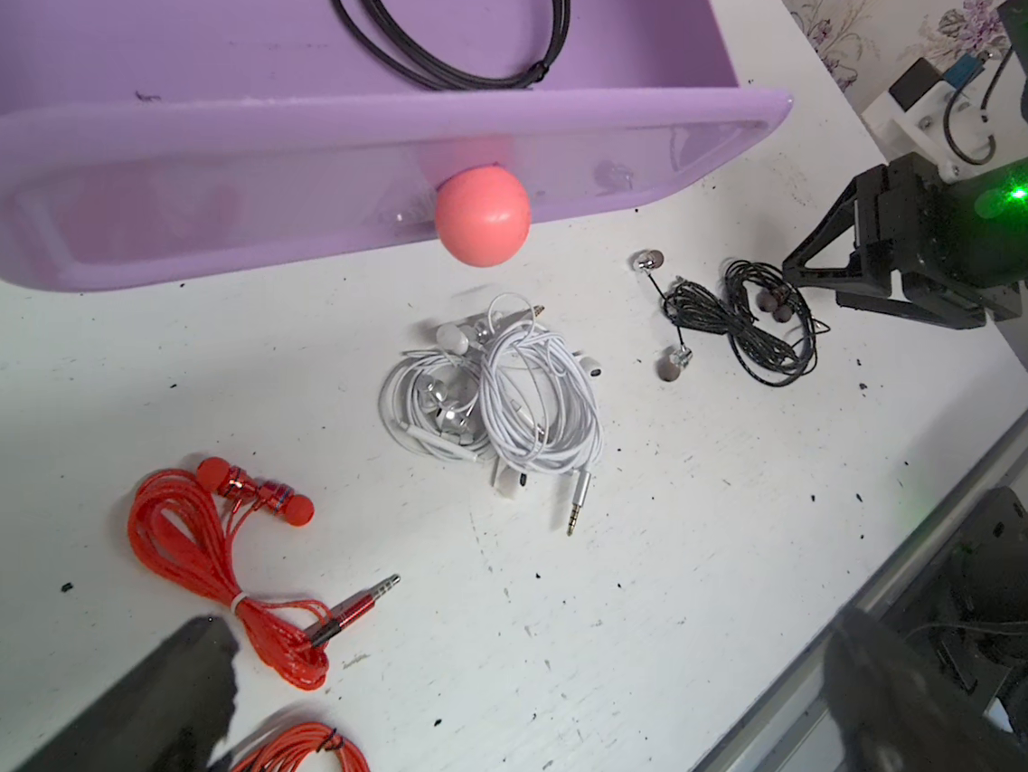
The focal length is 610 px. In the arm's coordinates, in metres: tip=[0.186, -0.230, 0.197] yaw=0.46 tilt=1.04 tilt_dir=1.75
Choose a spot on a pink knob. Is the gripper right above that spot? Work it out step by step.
Pink knob: at (483, 199)
Spot straight below the gripper: (329, 649)
Offset right in the image ≈ -0.007 m (measured in the arm's xy plane; from this camera angle, the point appears right of the landing spot)
Offset up in the image ≈ 0.086 m
Image right, in the arm's axes = (cos(yaw), sin(yaw)) = (cos(0.46), sin(0.46)) = (0.896, 0.444)
Image up, in the arm's axes = (-sin(yaw), cos(yaw)) = (-0.444, 0.896)
Move = offset right × image right + offset up × image up = -0.007 × (0.896, 0.444) + 0.086 × (-0.444, 0.896) = (-0.044, 0.074) m
Target = tip + move = (0.186, -0.230) + (-0.044, 0.074) = (0.142, -0.156) m
Length of the move = √((-0.044)² + 0.074²) = 0.086 m
Lined up (within 0.02 m)? 0.086 ≥ 0.02, so no
